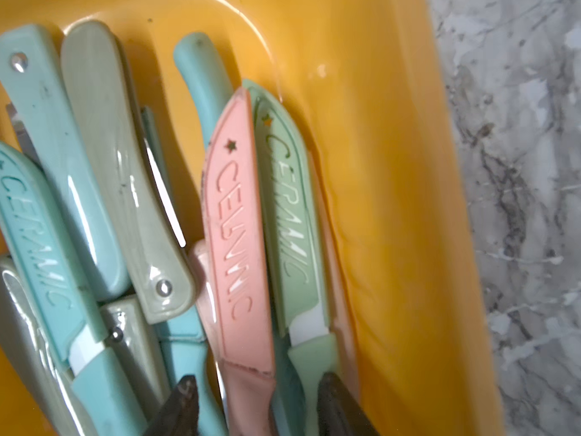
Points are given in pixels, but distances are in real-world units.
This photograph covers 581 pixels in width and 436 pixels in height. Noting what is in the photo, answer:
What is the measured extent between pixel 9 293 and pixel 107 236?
0.045 meters

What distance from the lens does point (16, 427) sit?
0.093 metres

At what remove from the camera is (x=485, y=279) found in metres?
0.129

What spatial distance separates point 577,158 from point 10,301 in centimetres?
22.4

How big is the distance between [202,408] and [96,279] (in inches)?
2.35

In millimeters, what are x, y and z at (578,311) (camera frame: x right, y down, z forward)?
(117, 37, 134)

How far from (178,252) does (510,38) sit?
0.473 feet

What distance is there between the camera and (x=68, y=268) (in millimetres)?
89

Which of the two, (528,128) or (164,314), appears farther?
(528,128)

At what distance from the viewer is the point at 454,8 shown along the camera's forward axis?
4.73 inches

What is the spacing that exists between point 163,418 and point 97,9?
0.438ft

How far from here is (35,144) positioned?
9.1cm

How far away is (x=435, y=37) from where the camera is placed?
4.73 inches

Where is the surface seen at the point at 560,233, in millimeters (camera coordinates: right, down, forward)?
(106, 6, 131)

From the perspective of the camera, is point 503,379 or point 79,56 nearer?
point 79,56

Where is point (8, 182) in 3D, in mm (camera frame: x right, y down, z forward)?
(-99, -12, 87)

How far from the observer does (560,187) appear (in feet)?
0.424

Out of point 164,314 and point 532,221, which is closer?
point 164,314

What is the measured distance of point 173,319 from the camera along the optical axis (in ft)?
0.330

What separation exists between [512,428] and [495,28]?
0.504ft

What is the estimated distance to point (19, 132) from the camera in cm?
9.3
